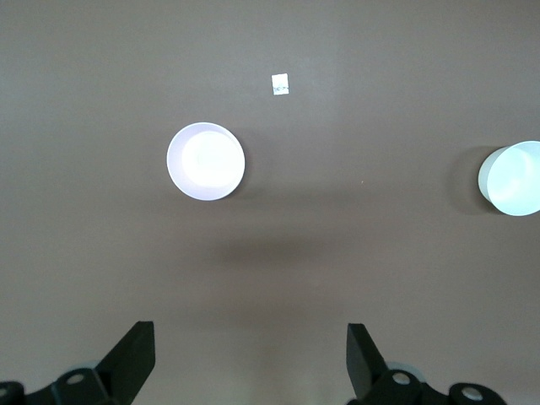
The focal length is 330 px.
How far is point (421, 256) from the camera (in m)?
0.584
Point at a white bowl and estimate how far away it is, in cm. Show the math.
Location: (205, 153)
Endpoints: (205, 122), (205, 200)
Span in pixels = 200 − 122 = 78 px
Real span ≈ 12.3 cm
Depth = focal length × real span / span in pixels = 330 × 12.3 / 78 = 52.0 cm
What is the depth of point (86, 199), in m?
0.559
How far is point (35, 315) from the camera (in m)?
0.609
